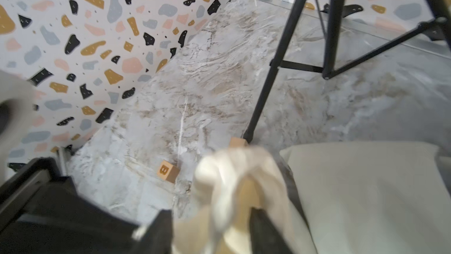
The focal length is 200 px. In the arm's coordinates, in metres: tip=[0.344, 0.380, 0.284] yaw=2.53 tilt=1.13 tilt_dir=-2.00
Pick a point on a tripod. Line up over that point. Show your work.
Tripod: pixel (443, 21)
Spot straight below the gripper: (277, 249)
Offset right in the image ≈ 0.235 m
Offset up in the image ≈ 0.193 m
Image right, in the arm's axes = (cos(yaw), sin(yaw)) = (cos(2.53), sin(2.53)) = (-0.819, 0.574)
Image up, in the arm's axes = (-sin(yaw), cos(yaw)) = (-0.574, -0.819)
Move = offset right × image right + offset up × image up = 0.235 × (-0.819, 0.574) + 0.193 × (-0.574, -0.819) = (-0.303, -0.023) m
New position = tip + move = (0.344, 0.380) + (-0.303, -0.023) = (0.041, 0.357) m
Length of the move = √((-0.303)² + (-0.023)²) = 0.304 m
Lined up already (within 0.02 m)? 0.304 ≥ 0.02, so no
